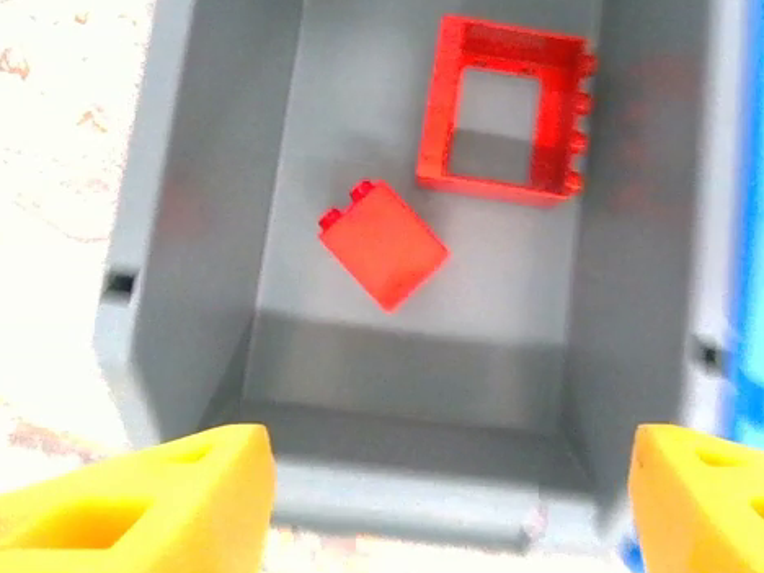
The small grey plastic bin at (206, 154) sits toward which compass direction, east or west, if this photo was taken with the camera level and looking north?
west
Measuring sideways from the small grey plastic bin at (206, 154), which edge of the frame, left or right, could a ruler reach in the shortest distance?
left
